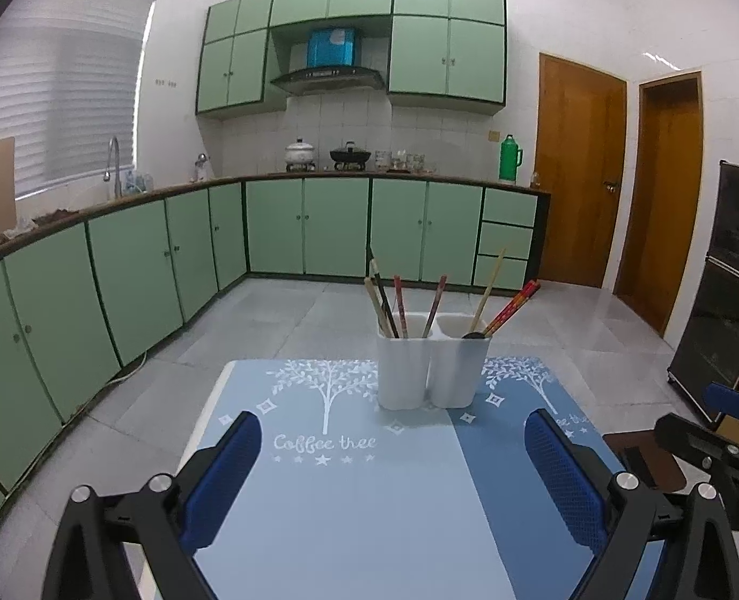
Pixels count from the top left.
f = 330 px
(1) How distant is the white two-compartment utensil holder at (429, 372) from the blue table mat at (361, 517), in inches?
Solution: It comes to 8.7 in.
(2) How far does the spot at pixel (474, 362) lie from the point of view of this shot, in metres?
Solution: About 0.424 m.
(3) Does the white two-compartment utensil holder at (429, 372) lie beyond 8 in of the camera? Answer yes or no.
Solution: yes
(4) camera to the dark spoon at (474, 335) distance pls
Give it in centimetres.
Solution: About 40.6 cm from the camera.
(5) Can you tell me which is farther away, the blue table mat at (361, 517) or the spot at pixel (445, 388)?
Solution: The spot at pixel (445, 388), it's more distant.
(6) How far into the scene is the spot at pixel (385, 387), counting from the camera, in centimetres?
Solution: About 44.5 cm.
